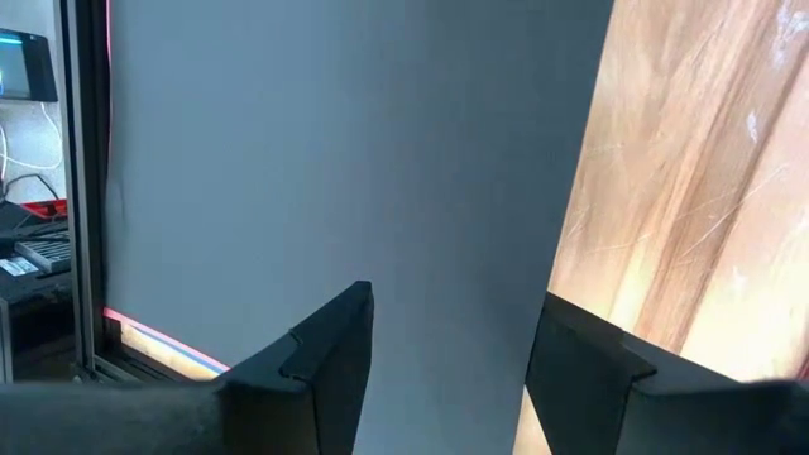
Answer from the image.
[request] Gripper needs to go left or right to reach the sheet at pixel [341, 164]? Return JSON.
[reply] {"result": "left"}
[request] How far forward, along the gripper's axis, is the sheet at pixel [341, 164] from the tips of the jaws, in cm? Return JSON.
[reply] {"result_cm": 9.4}
